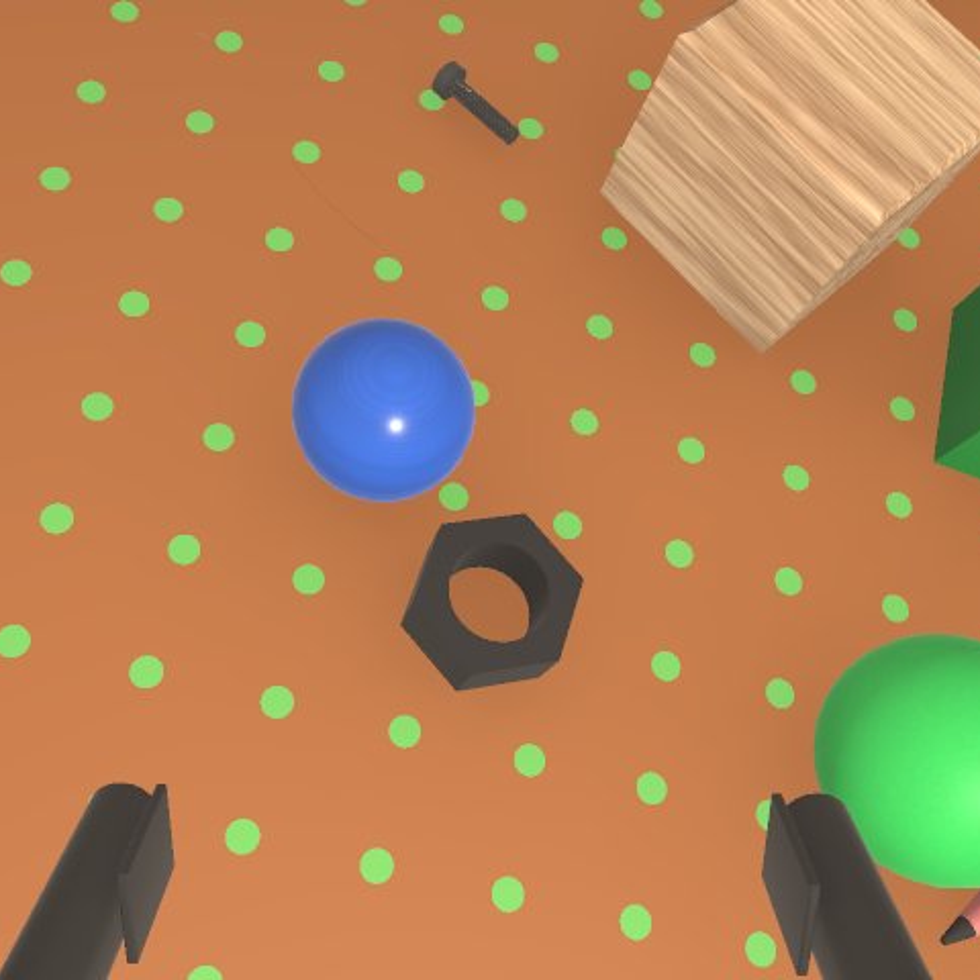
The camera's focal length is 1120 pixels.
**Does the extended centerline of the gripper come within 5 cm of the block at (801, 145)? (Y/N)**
N

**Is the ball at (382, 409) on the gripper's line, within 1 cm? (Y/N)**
N

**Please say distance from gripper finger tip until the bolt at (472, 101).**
approximately 16.2 cm

